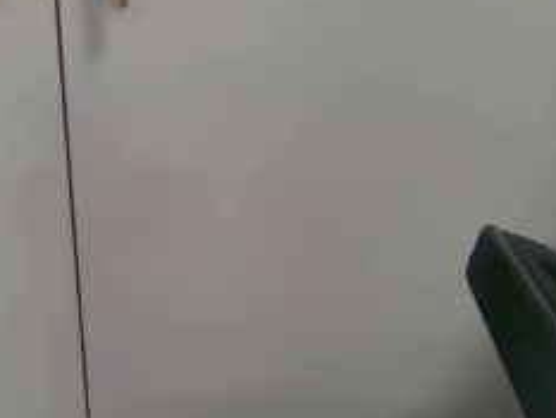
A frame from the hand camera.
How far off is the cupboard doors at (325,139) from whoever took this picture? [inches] 21.7
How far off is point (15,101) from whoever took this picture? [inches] 19.1
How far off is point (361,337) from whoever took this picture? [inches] 26.3
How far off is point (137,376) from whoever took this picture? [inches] 25.5
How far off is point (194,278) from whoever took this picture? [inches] 23.5
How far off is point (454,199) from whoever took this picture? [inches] 23.7
